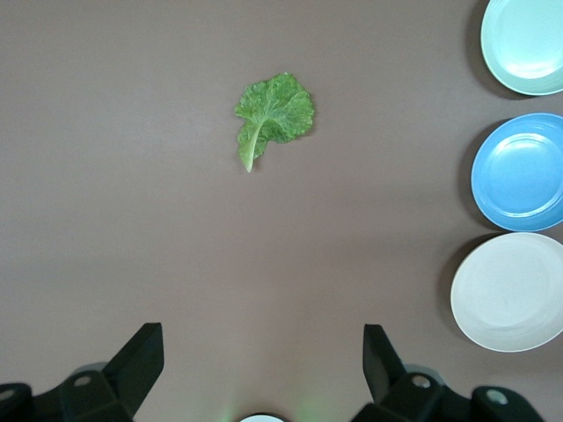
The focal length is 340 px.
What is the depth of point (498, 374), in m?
0.653
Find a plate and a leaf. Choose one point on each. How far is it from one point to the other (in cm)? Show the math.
Plate: at (507, 287), depth ≈ 61.6 cm
Leaf: at (276, 109), depth ≈ 56.8 cm
Difference in the image plane ≈ 52.1 cm
Depth difference = 61.6 − 56.8 = 4.8 cm
Total distance = √(difference in the image plane² + depth difference²) = √(52.1² + 4.8²) = 52.3 cm
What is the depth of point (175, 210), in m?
0.622
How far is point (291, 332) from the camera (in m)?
0.655
